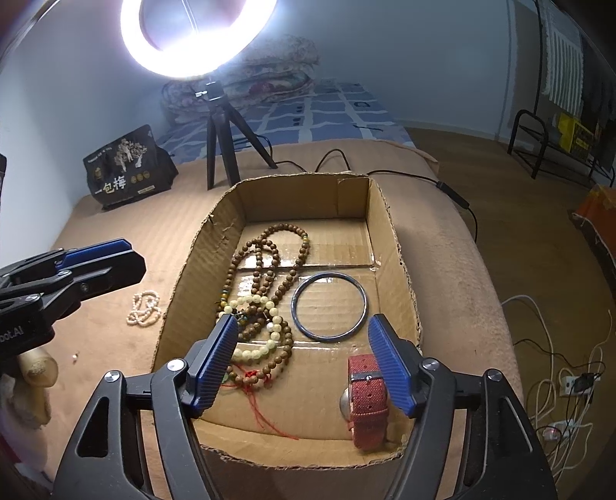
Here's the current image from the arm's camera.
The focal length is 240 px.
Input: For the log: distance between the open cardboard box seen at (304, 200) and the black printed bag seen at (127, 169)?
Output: 41.6 centimeters
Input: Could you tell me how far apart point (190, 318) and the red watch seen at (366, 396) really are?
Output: 15.0 centimeters
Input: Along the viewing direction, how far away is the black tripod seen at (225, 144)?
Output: 29.8 centimeters
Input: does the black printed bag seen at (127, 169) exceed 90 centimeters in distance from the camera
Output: no
